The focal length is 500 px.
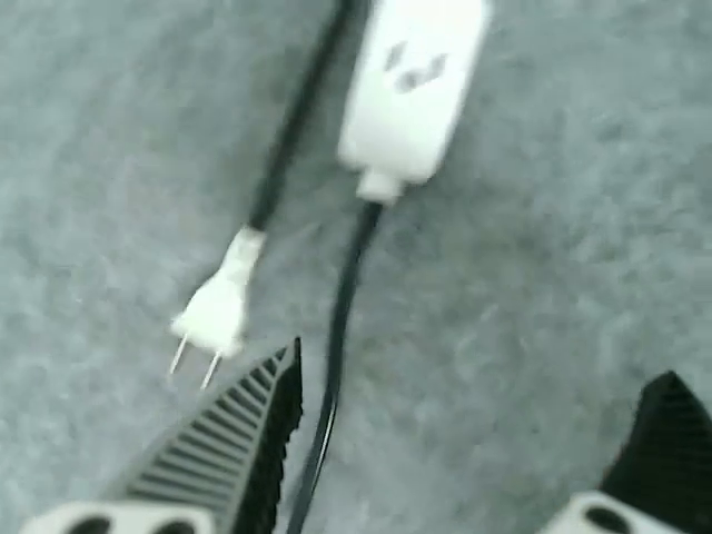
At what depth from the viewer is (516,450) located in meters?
0.169

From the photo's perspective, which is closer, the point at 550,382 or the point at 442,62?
the point at 442,62

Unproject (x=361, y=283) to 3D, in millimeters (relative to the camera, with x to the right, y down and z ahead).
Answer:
(3, 5, 170)

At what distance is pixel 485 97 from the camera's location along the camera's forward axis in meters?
0.155

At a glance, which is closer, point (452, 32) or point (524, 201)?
point (452, 32)

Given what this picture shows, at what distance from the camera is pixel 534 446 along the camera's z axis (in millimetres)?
168

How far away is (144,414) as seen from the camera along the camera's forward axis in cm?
18.9

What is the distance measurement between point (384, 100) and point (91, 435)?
166mm

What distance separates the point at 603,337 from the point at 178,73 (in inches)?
6.44

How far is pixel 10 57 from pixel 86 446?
147mm

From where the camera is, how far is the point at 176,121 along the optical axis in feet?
0.564

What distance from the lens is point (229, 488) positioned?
0.079m

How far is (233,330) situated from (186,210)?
45 millimetres

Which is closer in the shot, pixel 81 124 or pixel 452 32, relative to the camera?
pixel 452 32

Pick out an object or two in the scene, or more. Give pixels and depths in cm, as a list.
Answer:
- white outlet socket (414, 82): 14.0 cm
- white two-prong plug (210, 317): 17.5 cm

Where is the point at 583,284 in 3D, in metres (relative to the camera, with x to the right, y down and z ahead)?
(0.072, 0.005, 0.159)

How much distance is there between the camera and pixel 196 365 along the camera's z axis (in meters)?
0.183

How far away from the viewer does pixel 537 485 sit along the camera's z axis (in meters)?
0.170
